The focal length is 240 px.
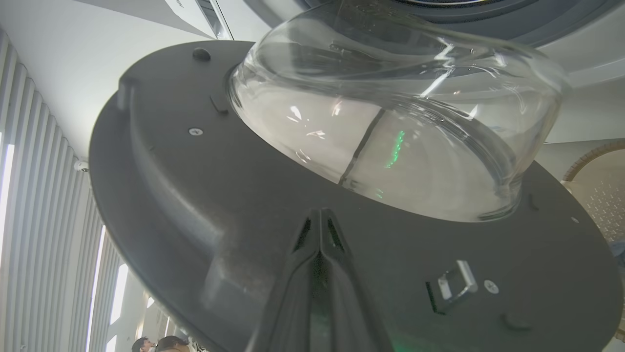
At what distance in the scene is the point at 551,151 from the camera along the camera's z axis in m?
0.53

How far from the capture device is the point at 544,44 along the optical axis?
0.835 feet

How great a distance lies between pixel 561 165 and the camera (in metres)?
0.50

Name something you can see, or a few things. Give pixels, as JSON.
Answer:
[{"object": "bulging clear glass bowl", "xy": [390, 127]}]

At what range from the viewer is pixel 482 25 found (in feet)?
0.96

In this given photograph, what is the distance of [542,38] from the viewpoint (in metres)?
0.25

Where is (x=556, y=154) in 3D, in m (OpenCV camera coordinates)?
(0.550, -0.092, 0.517)

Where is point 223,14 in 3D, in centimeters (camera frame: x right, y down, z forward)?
(-12.9, -26.4, 34.6)

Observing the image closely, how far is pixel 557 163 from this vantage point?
1.676ft

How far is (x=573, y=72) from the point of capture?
0.917ft

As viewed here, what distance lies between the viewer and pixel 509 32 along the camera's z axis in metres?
0.27
